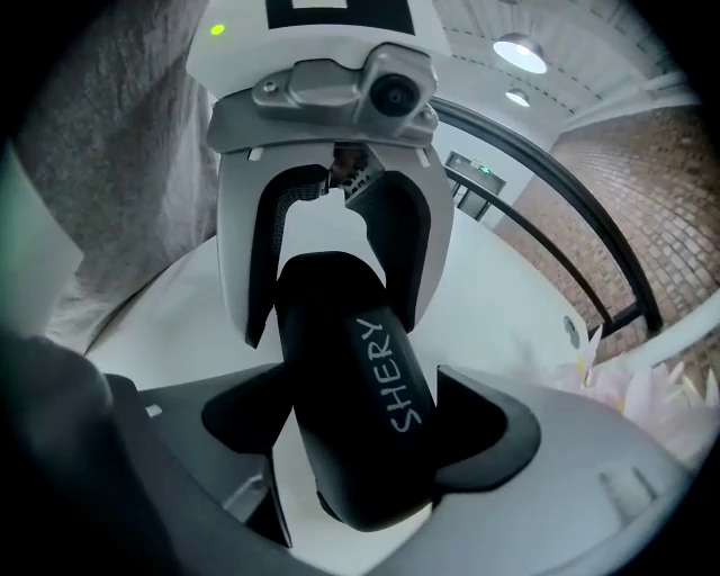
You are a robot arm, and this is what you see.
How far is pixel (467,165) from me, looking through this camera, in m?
Its depth is about 3.561 meters.

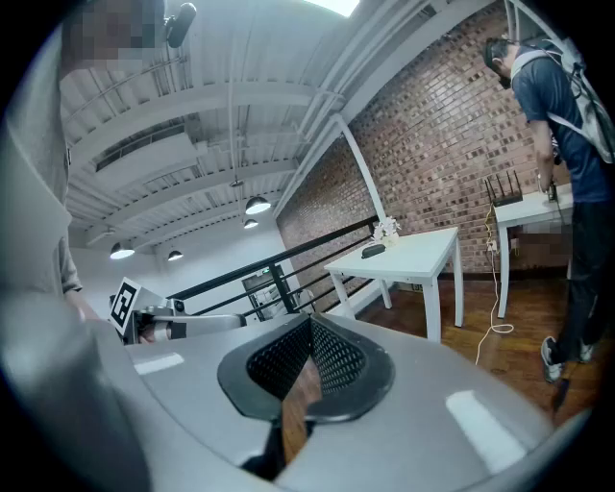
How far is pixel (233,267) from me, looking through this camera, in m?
Its depth is about 5.234 meters.

